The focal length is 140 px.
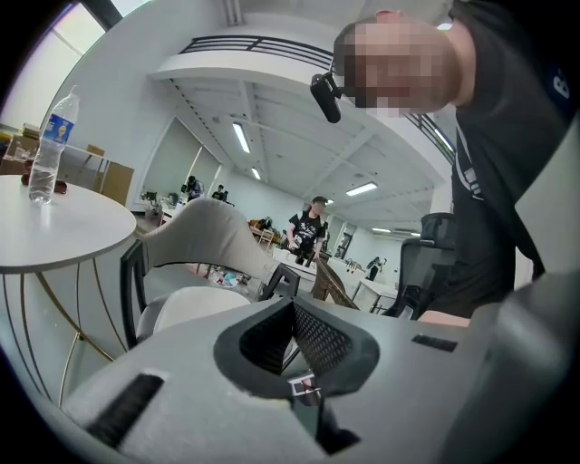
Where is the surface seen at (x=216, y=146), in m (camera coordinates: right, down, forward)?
(-2.823, -3.263, 4.353)

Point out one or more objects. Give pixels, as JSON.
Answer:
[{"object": "cushion", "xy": [195, 303]}]

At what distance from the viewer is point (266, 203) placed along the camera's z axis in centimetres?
499.8

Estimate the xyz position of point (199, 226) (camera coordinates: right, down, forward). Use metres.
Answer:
(-0.349, -0.021, 0.473)

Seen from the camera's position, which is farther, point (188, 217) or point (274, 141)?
point (274, 141)

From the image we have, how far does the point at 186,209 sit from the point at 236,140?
4.443 meters

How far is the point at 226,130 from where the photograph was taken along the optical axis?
10.445 ft

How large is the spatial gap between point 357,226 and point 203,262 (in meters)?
5.254

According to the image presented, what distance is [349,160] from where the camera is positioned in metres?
2.671

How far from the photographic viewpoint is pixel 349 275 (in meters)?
4.475

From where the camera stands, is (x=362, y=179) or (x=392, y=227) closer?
(x=362, y=179)

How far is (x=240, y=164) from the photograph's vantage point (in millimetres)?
4826

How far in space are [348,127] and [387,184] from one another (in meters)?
1.841

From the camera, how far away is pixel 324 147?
2594mm

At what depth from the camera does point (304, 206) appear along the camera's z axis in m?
5.140

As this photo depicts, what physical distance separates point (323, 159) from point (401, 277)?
3.142 metres

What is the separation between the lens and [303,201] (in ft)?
16.707

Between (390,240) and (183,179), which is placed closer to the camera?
(183,179)
